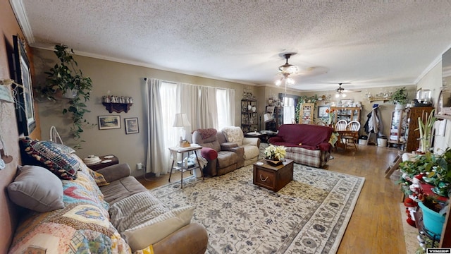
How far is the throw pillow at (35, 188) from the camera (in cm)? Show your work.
Edges: (6, 188), (63, 189)
Actual size ≈ 28.3 cm
Apparent size = sqrt((63 - 6)^2 + (189 - 188)^2) = 57 px
Focal length ≈ 170 px
Depth = focal length * actual size / apparent size = 170 * 28.3 / 57 = 84.4 cm
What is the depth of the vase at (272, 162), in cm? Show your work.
Edges: (265, 160), (283, 161)
Actual size ≈ 32.3 cm
Apparent size = sqrt((283 - 265)^2 + (161 - 160)^2) = 18 px
Depth = focal length * actual size / apparent size = 170 * 32.3 / 18 = 305.1 cm
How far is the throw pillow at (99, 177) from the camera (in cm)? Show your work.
Edges: (88, 167), (102, 186)
Actual size ≈ 29.0 cm
Apparent size = sqrt((102 - 88)^2 + (186 - 167)^2) = 24 px
Depth = focal length * actual size / apparent size = 170 * 29.0 / 24 = 205.4 cm
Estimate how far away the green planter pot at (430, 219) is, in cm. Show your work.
Edges: (417, 203), (445, 220)
Actual size ≈ 28.2 cm
Apparent size = sqrt((445 - 417)^2 + (220 - 203)^2) = 33 px
Depth = focal length * actual size / apparent size = 170 * 28.2 / 33 = 145.3 cm
